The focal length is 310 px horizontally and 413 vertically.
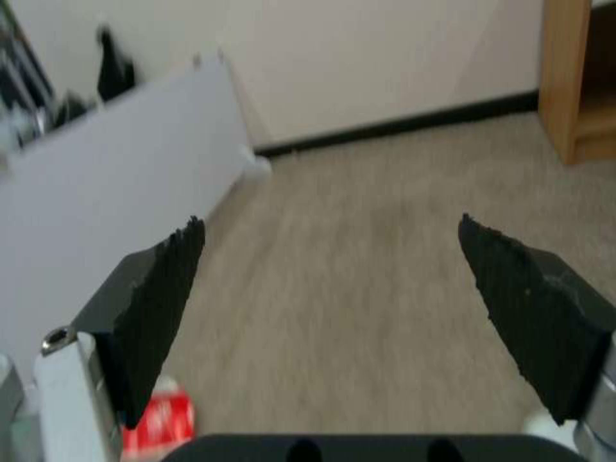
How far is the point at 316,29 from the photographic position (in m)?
1.156

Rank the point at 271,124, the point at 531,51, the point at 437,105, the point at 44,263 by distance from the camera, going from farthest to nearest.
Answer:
the point at 271,124
the point at 437,105
the point at 531,51
the point at 44,263

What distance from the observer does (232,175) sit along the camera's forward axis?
135.7 cm

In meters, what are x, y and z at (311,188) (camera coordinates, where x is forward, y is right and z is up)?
(1.151, 0.011, 0.117)

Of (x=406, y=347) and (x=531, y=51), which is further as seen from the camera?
(x=531, y=51)

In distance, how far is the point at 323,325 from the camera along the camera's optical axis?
68.7 centimetres

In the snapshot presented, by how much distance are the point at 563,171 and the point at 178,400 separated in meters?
0.991

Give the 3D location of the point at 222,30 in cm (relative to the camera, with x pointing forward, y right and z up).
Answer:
(128.2, -35.2, 61.8)

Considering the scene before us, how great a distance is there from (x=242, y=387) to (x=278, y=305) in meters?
0.183

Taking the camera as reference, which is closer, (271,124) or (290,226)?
(290,226)

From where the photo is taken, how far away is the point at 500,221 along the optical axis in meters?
0.738

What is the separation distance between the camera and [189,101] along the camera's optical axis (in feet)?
3.771

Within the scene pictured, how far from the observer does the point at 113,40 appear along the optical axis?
150.8cm

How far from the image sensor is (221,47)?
131.8 centimetres

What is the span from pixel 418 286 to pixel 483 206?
0.272 m

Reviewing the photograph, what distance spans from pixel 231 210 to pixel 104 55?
0.949 metres

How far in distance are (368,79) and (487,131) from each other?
1.426 ft

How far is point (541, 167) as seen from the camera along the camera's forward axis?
2.725 feet

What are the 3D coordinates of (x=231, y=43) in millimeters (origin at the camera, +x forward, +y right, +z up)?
(1296, -318, 584)

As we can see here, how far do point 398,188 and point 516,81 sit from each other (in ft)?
1.611

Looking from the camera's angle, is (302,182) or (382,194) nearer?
(382,194)

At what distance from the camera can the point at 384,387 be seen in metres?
0.546

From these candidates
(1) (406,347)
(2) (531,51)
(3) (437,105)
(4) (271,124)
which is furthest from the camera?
(4) (271,124)
